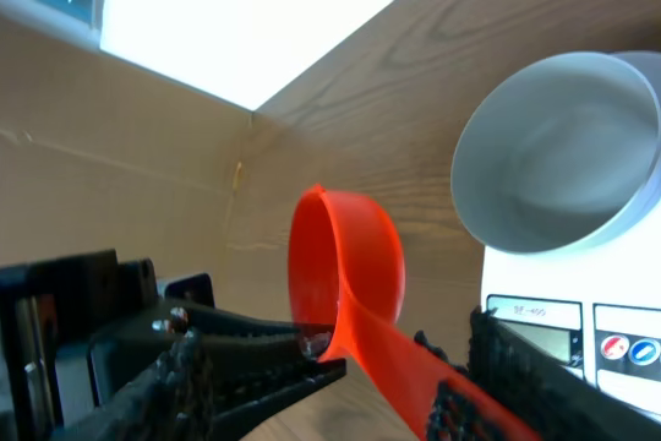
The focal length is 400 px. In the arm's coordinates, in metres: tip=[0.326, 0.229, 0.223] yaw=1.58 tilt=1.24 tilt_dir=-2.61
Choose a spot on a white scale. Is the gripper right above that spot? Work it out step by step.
White scale: pixel (615, 305)
Spot straight below the gripper: (381, 372)
Gap right in the picture ~ -0.007 m, after correcting for the viewing angle (in raw pixels, the point is right of the landing spot)
Gap up in the picture ~ 0.056 m
Picture right, in the arm's axes = (cos(yaw), sin(yaw)) = (cos(1.58), sin(1.58)) = (-0.009, 1.000)
Picture up, in the arm's axes = (-sin(yaw), cos(yaw)) = (-1.000, -0.009)
Move = gap right * picture right + gap up * picture up = -0.007 * (-0.009, 1.000) + 0.056 * (-1.000, -0.009) = (-0.056, -0.008) m
Goal = tip + move = (0.326, 0.229) + (-0.056, -0.008) = (0.270, 0.221) m
Distance to move = sqrt((-0.056)**2 + (-0.008)**2) = 0.057 m
Lined up (within 0.02 m)? 0.057 >= 0.02, so no
